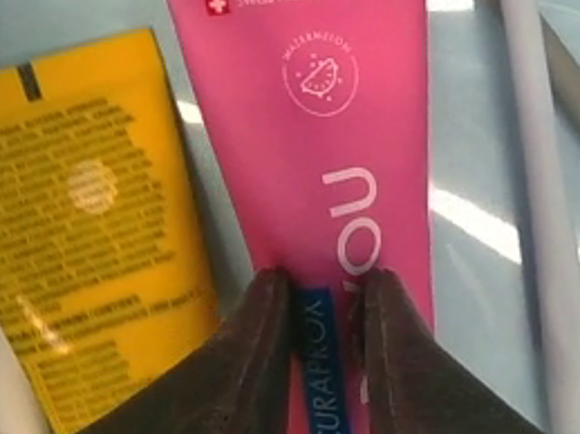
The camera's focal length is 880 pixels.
Q: Is pixel (370,314) or pixel (157,229) the nearer one?
A: pixel (370,314)
Q: Is pixel (361,253) or pixel (435,240) the nearer one?
A: pixel (361,253)
Q: How far back from the lens is pixel (68,3)? Report lengths in metres.
A: approx. 0.157 metres
Q: How much is the distance from pixel (435,240) to pixel (569,200)? Report lengths in metres.
A: approx. 0.028 metres
Q: From this vantage point, how far off is pixel (139,99)? Report lengths in metres.
A: approx. 0.157 metres
Q: Does pixel (569,200) fall at a range of less than 0.09 metres from the camera? True or false?
A: false
Q: dist pixel (157,229) to pixel (361,253)? Report lengths in metres.
A: approx. 0.040 metres
